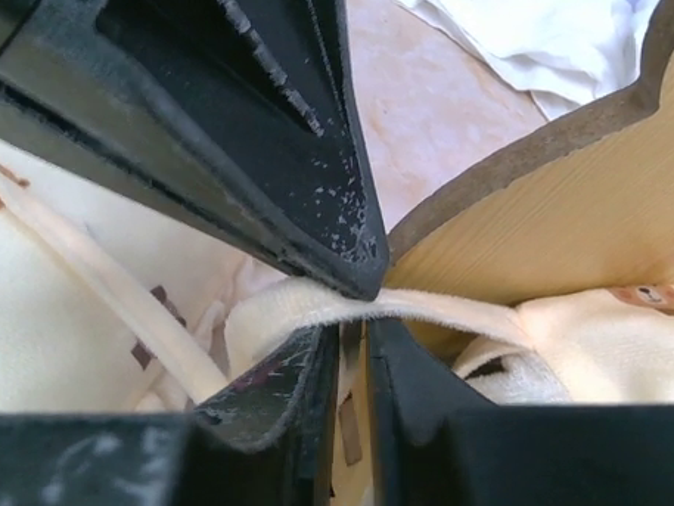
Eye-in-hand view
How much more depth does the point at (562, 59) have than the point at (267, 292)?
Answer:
0.327 m
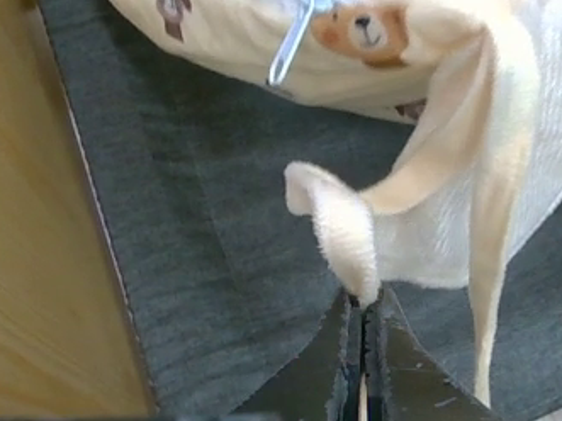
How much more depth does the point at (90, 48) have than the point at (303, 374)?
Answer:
0.277 m
